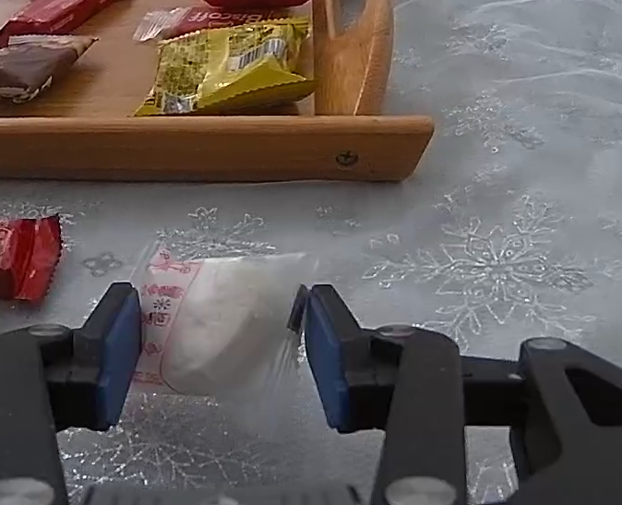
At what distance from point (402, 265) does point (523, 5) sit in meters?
0.209

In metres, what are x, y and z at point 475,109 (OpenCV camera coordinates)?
(0.070, -0.058, 0.278)

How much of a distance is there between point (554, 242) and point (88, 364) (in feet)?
0.552

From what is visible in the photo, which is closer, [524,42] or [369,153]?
[369,153]

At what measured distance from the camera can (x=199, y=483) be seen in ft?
0.520

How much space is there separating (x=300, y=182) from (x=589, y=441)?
7.43 inches

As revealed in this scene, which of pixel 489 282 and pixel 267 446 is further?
pixel 489 282

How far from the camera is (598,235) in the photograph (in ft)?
0.726

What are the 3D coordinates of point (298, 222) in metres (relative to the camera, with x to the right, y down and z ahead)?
(-0.004, -0.010, 0.233)

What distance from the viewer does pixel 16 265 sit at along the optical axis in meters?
0.196

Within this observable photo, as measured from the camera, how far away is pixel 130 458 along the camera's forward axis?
162 mm

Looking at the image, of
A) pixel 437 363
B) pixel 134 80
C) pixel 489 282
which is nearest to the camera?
pixel 437 363

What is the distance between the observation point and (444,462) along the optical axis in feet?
0.225

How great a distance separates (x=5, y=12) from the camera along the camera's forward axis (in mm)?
364

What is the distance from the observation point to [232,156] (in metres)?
0.242

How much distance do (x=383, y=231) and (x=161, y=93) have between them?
10.4 cm

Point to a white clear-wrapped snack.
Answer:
[221, 330]

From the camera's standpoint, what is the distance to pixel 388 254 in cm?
21.9
